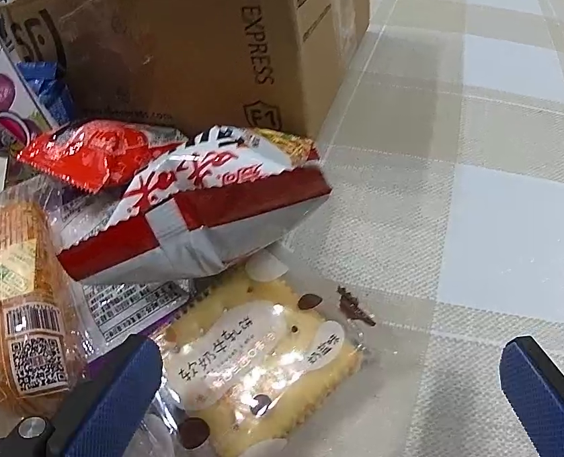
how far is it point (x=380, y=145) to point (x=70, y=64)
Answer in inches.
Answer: around 7.6 in
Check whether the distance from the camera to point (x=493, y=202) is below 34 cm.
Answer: yes
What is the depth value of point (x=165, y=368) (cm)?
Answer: around 14.3 cm
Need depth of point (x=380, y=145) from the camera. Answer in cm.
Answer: around 21.2 cm
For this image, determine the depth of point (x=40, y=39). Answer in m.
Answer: around 0.205 m
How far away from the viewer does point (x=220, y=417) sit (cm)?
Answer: around 12.7 cm
